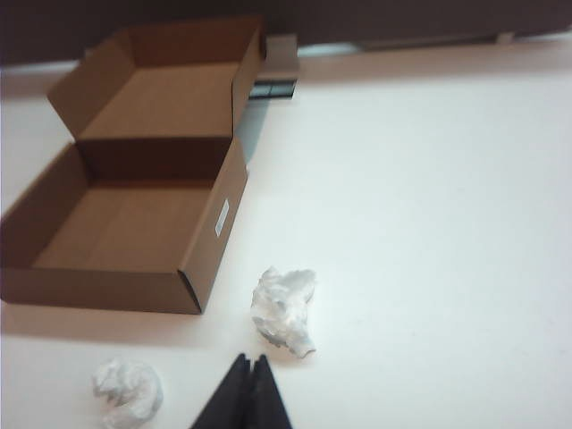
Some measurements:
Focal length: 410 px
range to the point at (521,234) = 372 millimetres.
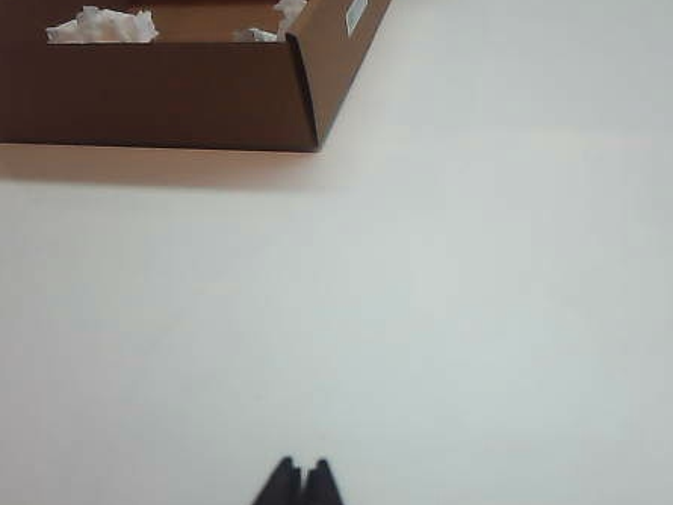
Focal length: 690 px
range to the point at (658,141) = 300 millimetres.
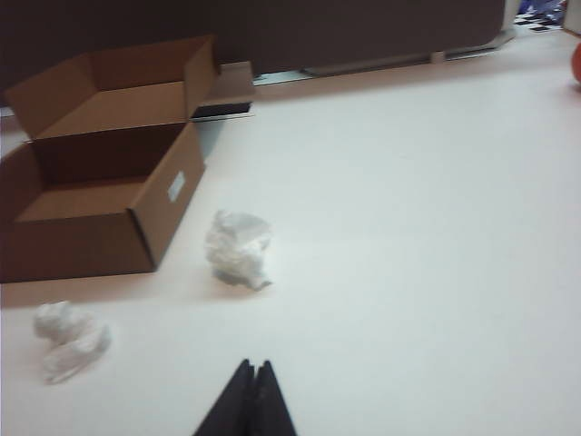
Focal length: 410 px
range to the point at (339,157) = 475 millimetres.
